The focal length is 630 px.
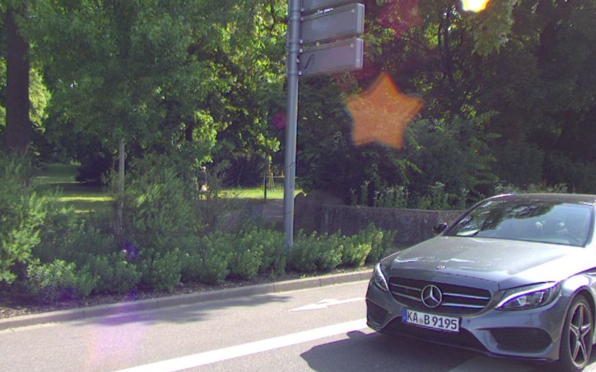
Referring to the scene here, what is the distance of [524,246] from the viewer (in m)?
6.03

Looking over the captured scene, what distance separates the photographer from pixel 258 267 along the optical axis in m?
9.22

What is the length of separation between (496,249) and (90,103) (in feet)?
24.9

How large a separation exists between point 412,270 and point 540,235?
244 centimetres

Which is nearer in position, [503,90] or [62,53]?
[62,53]

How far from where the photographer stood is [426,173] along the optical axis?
15.7m

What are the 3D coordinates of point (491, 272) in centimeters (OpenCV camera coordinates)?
(154, 67, 545)

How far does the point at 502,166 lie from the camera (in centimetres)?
1995

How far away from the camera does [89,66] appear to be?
8879mm

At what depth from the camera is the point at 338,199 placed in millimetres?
15629

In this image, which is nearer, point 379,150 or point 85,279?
point 85,279

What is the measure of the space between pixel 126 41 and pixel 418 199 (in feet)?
28.5

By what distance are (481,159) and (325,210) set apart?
7297mm

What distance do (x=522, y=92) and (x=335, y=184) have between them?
8068mm

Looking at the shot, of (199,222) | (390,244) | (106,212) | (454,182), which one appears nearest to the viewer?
(106,212)

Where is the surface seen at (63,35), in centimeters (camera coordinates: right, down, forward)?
(-359, -223, 926)

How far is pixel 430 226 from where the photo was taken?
14.0 metres

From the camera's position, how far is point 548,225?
8.43m

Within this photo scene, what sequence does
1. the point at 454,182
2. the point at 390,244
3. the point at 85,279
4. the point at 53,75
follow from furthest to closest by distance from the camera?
the point at 454,182 → the point at 390,244 → the point at 53,75 → the point at 85,279

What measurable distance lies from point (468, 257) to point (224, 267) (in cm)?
370

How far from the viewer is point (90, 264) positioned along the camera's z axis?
7333 mm

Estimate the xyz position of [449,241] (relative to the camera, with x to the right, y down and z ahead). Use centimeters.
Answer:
(145, 52, 647)
